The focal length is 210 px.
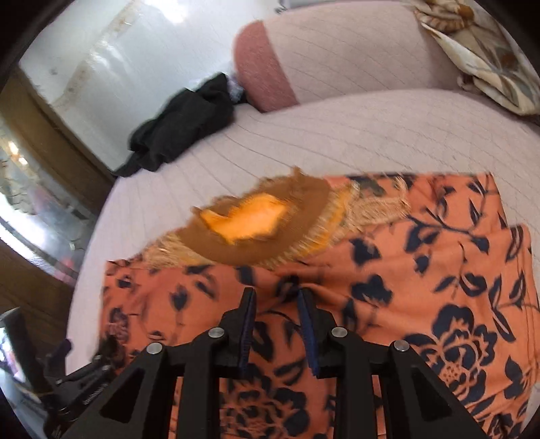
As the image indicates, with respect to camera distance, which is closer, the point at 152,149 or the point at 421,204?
the point at 421,204

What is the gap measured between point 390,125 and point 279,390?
27.6 cm

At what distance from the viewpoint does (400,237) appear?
119 mm

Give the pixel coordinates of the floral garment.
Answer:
(422, 304)

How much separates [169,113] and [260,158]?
0.710ft

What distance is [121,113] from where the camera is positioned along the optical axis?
559 mm

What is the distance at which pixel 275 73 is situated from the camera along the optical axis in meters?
0.273

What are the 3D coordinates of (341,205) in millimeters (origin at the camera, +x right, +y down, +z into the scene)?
(55, -25, 162)

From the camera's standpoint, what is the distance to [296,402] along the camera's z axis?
91 mm

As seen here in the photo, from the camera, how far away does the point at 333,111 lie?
9.63 inches

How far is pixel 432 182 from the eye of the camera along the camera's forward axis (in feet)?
0.443

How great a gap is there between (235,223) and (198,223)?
46 mm

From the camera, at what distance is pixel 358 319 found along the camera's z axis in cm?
10.4

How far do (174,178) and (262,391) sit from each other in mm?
311

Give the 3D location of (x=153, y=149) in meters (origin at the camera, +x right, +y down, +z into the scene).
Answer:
(-0.215, -0.155, 0.303)

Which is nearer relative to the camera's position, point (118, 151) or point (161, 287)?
point (161, 287)

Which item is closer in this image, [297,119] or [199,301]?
[199,301]

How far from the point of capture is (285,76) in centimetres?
27.2

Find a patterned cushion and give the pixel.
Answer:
[489,57]
